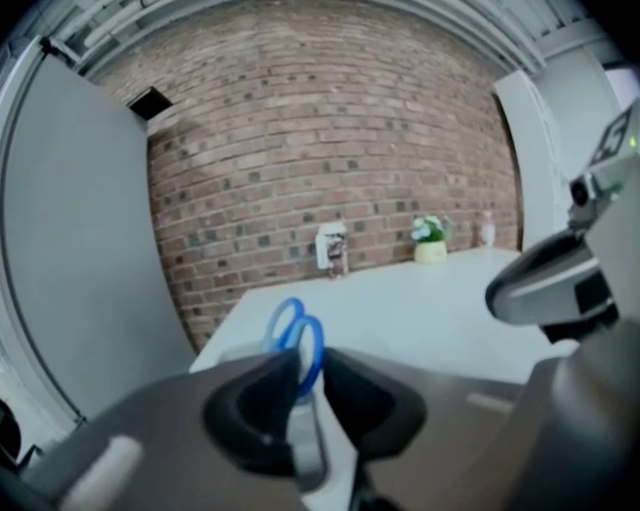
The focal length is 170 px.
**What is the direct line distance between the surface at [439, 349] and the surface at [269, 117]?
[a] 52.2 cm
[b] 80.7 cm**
b

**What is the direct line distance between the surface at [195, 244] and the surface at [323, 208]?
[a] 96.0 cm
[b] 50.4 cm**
b

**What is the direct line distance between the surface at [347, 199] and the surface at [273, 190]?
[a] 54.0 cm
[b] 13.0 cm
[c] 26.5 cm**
c

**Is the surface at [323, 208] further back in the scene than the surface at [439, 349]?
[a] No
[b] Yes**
b

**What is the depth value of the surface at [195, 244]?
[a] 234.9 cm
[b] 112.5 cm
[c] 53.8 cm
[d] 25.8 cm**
c

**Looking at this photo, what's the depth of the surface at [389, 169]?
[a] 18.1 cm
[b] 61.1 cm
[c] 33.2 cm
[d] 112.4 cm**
b

